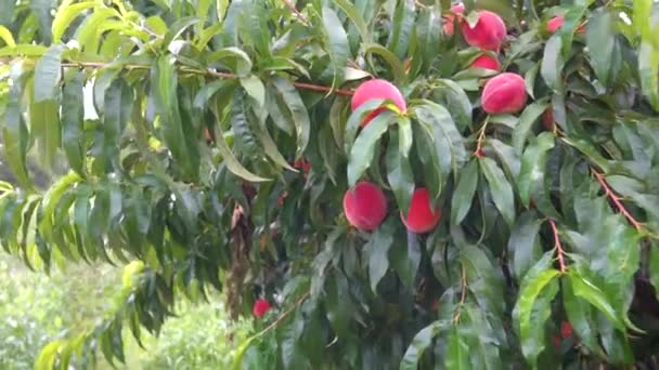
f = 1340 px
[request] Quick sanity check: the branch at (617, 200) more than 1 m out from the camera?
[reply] Yes
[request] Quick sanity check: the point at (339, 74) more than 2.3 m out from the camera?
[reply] No
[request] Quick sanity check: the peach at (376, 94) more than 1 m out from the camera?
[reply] Yes
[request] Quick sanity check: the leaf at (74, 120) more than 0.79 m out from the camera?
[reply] Yes
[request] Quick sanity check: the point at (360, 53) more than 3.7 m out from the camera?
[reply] No
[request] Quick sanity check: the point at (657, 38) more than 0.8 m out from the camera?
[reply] Yes
